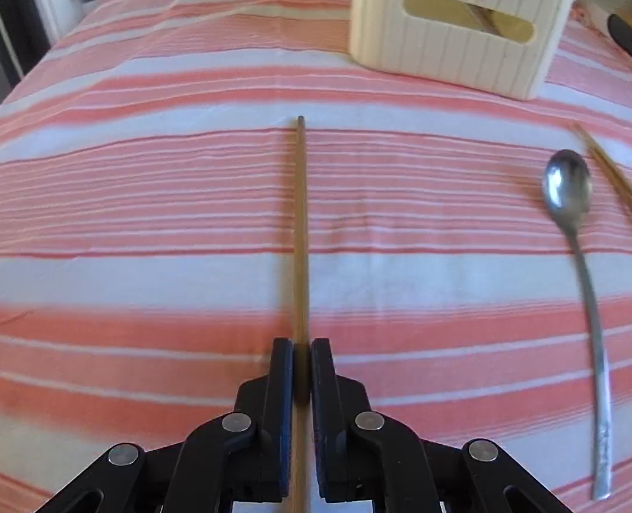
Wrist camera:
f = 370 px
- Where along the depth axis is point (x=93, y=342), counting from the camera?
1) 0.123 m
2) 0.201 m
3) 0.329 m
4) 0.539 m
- 1
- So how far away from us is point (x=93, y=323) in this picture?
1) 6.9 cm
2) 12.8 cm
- 2
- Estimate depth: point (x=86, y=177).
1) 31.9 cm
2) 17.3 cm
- 2
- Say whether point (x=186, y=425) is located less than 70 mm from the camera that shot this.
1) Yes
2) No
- 2
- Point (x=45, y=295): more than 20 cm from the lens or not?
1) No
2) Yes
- 1
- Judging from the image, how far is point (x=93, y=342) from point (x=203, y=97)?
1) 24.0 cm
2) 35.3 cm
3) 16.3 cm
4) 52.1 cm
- 3
